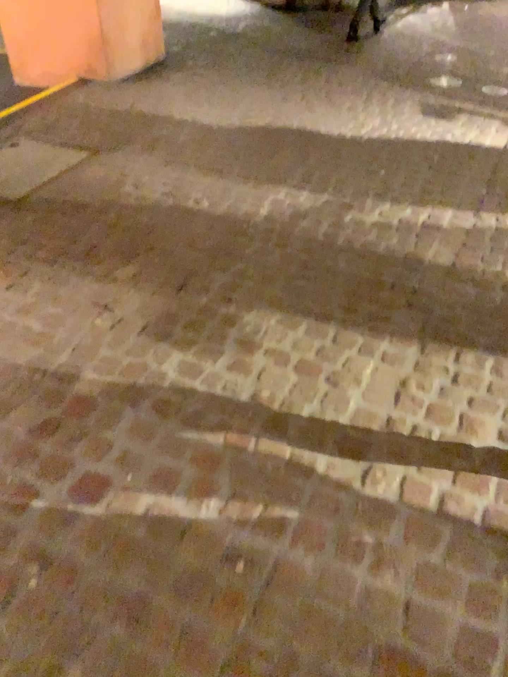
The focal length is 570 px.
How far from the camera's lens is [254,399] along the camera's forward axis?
1.82 m

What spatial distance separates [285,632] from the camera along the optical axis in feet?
4.03

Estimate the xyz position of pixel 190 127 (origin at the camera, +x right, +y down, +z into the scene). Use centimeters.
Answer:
(-43, -142, 394)

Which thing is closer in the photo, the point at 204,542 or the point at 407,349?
the point at 204,542

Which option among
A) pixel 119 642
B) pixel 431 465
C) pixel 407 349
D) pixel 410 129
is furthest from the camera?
pixel 410 129

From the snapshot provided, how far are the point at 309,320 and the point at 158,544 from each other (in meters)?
1.07

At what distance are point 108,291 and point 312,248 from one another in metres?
0.94

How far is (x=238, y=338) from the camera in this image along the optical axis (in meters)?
2.07

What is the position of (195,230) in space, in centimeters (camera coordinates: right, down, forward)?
(-27, -48, 271)

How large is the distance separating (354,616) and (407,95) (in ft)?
15.3

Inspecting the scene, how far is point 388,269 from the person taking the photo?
2.48 m

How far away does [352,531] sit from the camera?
144 cm

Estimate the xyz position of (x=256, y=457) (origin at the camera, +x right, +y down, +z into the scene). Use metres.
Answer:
(0.01, 0.36, 1.62)

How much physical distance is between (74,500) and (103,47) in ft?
13.8

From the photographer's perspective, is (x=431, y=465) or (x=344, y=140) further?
(x=344, y=140)

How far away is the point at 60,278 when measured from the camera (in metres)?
2.34

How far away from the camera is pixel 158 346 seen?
79.1 inches

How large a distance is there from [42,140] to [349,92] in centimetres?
264

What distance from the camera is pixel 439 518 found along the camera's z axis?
4.83 feet

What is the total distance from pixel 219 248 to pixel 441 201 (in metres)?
1.33

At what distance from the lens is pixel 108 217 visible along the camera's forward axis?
2.80 meters

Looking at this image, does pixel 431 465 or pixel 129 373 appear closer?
pixel 431 465

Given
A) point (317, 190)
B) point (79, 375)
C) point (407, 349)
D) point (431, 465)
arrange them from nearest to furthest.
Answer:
point (431, 465)
point (79, 375)
point (407, 349)
point (317, 190)
